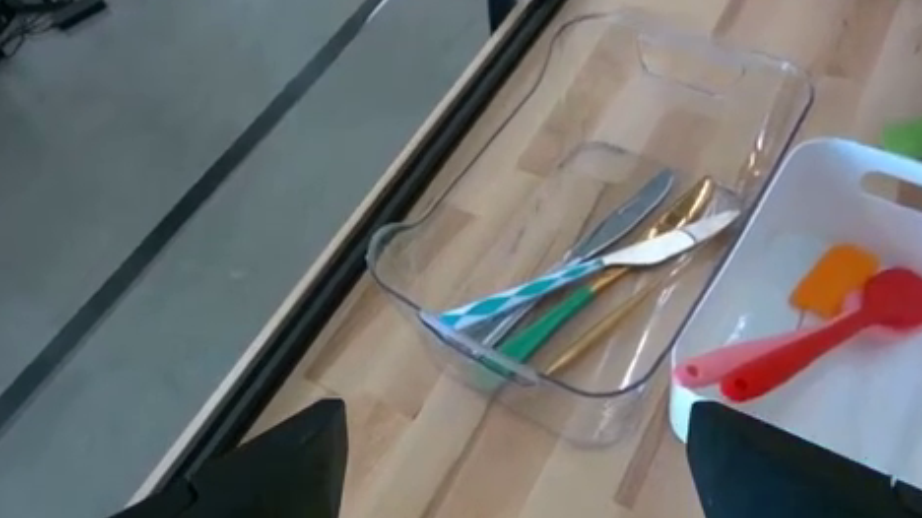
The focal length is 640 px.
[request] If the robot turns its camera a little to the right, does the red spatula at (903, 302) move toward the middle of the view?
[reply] yes
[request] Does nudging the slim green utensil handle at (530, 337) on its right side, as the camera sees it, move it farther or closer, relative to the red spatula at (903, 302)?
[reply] farther
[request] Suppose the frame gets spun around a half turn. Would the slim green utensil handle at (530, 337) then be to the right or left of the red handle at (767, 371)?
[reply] right
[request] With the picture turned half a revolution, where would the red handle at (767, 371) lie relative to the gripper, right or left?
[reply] left
